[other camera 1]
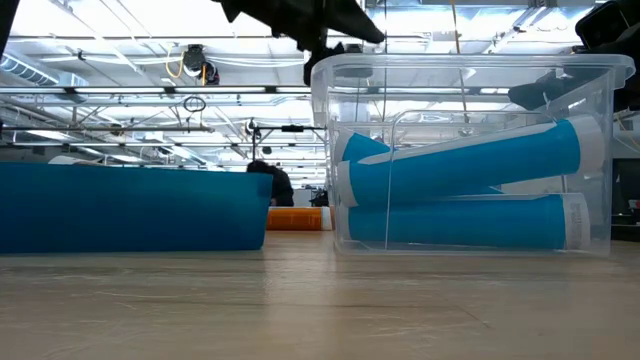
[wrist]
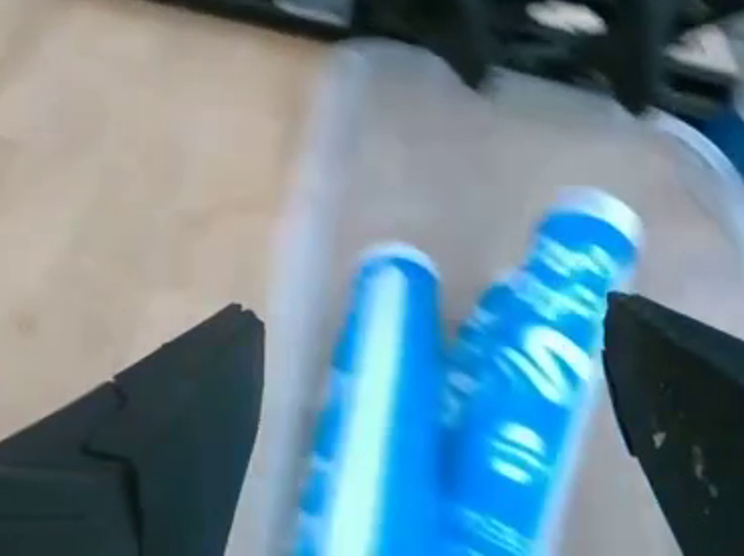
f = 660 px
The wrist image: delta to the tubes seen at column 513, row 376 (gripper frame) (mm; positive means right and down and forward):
+50, +107, +136
